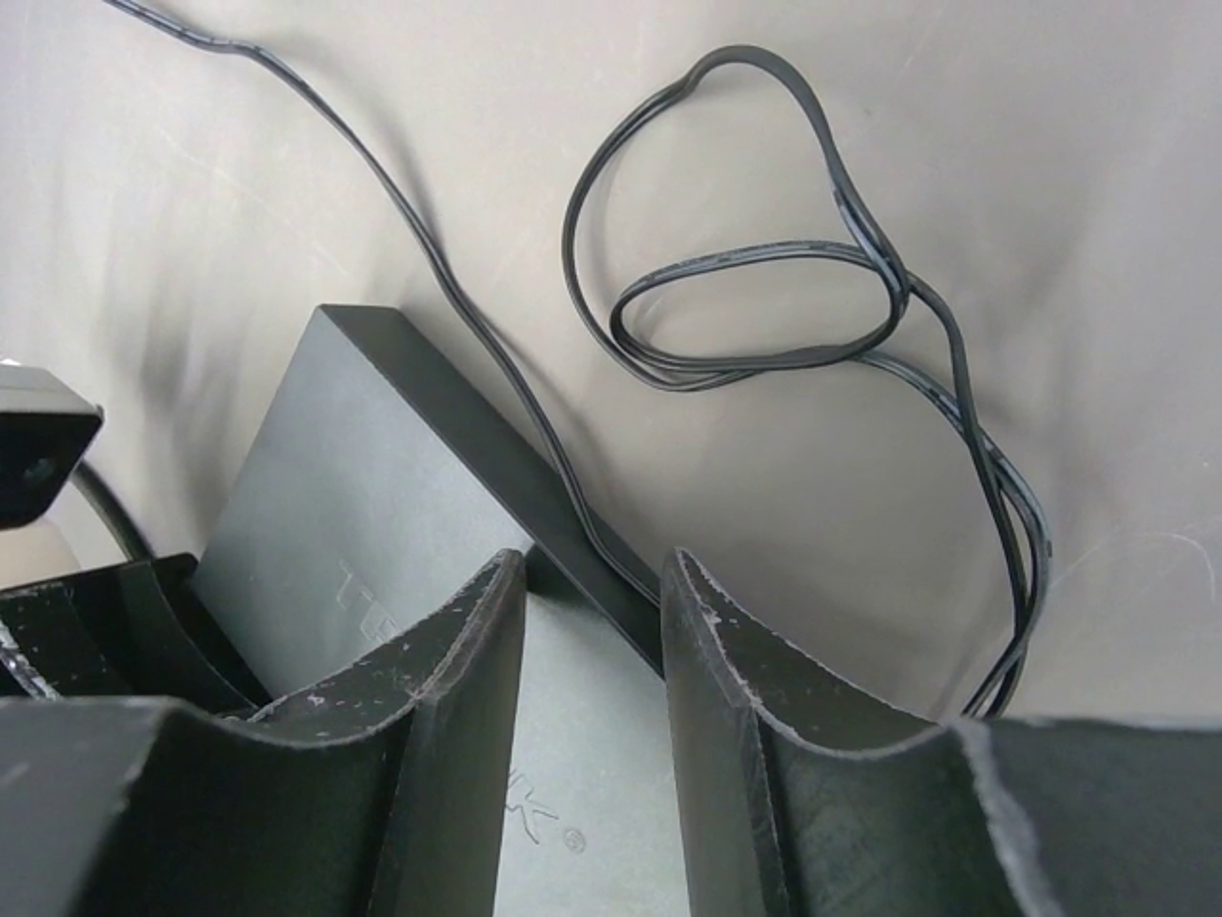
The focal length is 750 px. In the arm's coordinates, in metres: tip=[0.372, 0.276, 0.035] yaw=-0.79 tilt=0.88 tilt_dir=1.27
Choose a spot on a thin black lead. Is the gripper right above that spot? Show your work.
Thin black lead: pixel (764, 249)
Where the gripper would land: (593, 565)
Offset right in the image ≈ 0.028 m
Offset up in the image ≈ 0.062 m
Image right, in the arm's axes = (cos(yaw), sin(yaw)) = (cos(-0.79), sin(-0.79)) = (0.704, -0.710)
Image up, in the arm's axes = (-sin(yaw), cos(yaw)) = (0.710, 0.704)
Move = offset right * image right + offset up * image up = 0.028 * (0.704, -0.710) + 0.062 * (0.710, 0.704) = (0.064, 0.024) m
Goal = tip + move = (0.372, 0.276) + (0.064, 0.024) = (0.436, 0.300) m
Length of the move = sqrt(0.064^2 + 0.024^2) = 0.068 m
Lined up (within 0.02 m)? 0.068 >= 0.02, so no
